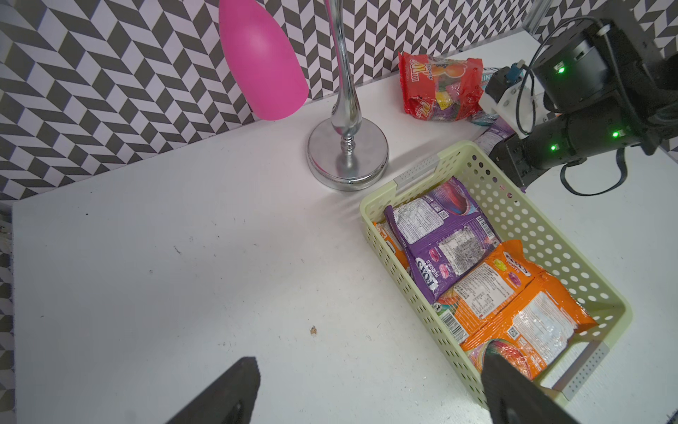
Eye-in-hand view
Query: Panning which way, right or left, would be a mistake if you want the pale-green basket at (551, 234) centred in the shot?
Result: left
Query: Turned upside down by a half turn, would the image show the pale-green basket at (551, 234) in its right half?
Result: no
